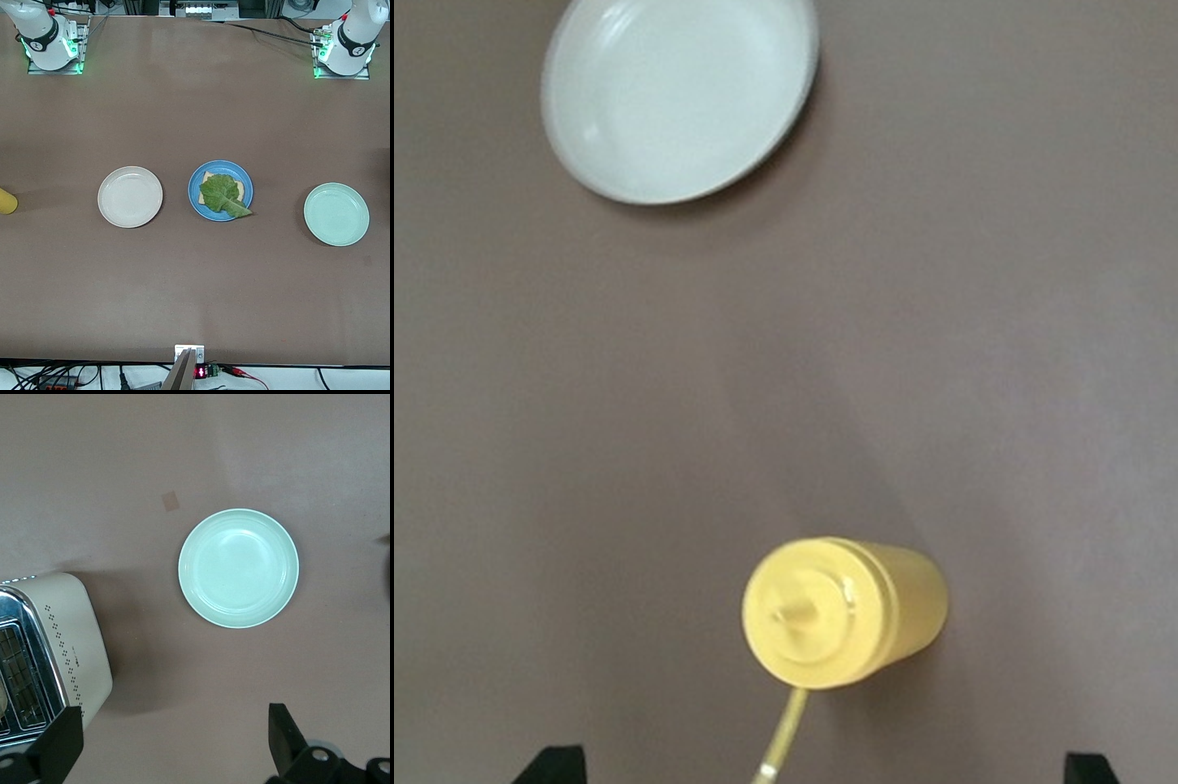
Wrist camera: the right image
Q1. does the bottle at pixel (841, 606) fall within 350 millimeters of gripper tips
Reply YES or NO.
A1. YES

